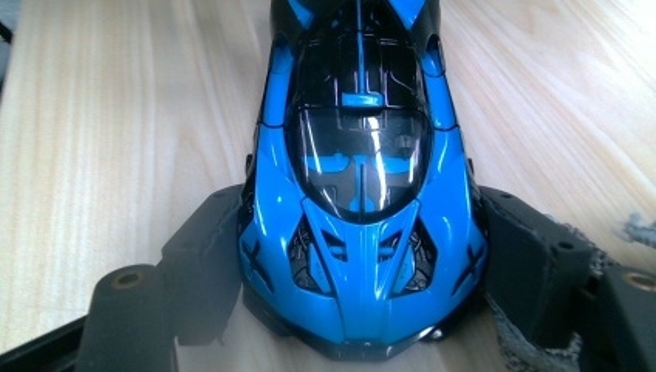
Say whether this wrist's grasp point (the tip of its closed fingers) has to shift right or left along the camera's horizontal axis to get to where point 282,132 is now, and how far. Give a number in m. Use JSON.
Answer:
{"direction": "left", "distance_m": 0.020}

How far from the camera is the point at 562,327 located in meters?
0.065

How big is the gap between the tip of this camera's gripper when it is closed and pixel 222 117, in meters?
0.067

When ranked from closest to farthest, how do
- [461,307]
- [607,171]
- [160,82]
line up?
[461,307] < [607,171] < [160,82]

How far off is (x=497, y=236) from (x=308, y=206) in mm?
45

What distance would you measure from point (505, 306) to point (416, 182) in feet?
0.112

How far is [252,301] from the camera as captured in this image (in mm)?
81

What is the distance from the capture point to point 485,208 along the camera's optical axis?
0.083m

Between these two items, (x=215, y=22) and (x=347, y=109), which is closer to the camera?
(x=347, y=109)

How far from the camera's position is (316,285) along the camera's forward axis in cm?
7.4

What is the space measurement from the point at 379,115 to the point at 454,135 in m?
0.021

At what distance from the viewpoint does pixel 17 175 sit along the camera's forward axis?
0.124 m

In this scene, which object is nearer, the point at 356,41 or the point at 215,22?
the point at 356,41

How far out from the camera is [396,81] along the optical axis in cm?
8.7

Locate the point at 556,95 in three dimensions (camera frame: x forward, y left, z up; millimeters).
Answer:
(142, -97, 38)

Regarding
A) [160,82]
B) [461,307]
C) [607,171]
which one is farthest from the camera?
[160,82]

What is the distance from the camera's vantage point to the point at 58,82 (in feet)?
0.480

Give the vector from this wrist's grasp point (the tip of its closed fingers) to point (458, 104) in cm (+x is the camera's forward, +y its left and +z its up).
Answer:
(2.7, -4.6, 4.0)

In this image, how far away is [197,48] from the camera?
0.156 metres

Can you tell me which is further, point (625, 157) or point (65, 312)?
point (625, 157)

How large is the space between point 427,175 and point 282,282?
0.140 ft

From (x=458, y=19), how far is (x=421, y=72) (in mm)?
97

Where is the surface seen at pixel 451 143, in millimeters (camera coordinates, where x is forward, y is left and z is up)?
(86, -32, 11)

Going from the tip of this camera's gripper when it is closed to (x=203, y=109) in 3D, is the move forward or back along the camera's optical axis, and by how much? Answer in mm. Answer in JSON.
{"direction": "forward", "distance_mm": 26}

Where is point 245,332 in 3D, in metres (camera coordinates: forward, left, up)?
(0.097, 0.024, -0.043)

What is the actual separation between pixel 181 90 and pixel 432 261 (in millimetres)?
124

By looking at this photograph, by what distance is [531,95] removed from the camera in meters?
0.142
